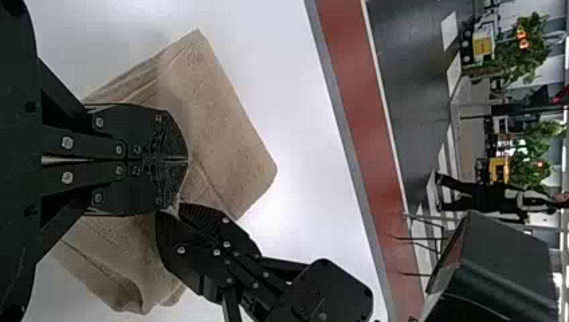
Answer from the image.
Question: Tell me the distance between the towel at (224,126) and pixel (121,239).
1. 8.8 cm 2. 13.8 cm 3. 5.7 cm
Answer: 2.

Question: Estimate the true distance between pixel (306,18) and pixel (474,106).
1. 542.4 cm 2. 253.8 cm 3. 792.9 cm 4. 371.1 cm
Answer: 3.

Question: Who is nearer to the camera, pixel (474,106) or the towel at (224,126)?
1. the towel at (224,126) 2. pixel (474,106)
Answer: 1.

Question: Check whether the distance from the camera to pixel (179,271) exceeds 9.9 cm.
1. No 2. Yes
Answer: 2.

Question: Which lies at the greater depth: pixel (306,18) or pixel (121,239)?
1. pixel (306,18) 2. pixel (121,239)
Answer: 1.

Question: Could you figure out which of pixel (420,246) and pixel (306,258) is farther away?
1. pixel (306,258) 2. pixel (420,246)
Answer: 2.

